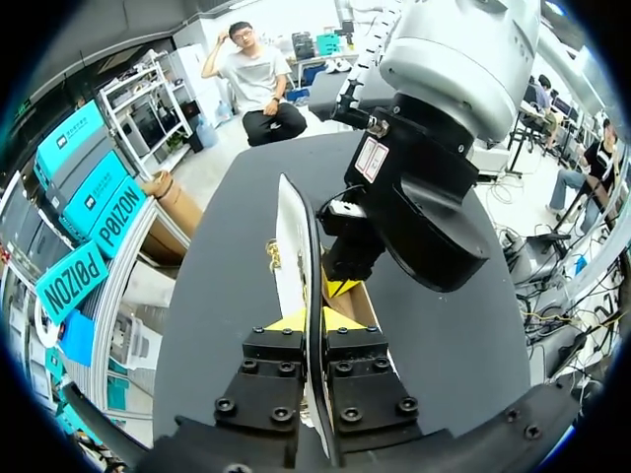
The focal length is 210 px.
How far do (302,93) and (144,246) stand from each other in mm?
3732

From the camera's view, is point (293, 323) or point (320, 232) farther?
point (320, 232)

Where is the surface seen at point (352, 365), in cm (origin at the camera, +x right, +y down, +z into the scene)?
(1.4, 5.1, 6.9)

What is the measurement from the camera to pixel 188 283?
1.270 feet

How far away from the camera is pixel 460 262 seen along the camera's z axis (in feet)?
0.259

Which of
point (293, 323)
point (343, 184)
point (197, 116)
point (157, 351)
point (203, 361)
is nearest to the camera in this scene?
point (293, 323)

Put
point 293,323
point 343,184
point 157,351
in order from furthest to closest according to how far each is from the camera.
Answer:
point 157,351, point 343,184, point 293,323

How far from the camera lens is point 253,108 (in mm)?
1309

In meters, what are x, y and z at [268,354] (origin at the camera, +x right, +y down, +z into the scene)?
(-0.020, 0.051, 0.076)

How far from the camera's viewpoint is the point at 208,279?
38.4cm

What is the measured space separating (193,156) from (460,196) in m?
3.886

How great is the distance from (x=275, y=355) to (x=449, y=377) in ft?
0.937

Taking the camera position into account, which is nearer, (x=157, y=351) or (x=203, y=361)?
(x=203, y=361)

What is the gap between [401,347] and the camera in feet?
0.812

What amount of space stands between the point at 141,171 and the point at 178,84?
79.71 inches

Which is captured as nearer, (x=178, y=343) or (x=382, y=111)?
(x=382, y=111)

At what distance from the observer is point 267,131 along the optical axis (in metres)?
1.347

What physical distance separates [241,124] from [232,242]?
381.8 cm

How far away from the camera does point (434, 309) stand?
0.267m

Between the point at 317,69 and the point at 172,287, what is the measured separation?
14.781 feet

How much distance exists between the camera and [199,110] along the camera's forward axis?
9.338ft

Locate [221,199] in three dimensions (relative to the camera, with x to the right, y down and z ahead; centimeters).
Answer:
(-26.3, -9.8, 53.9)

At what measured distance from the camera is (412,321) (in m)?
0.266
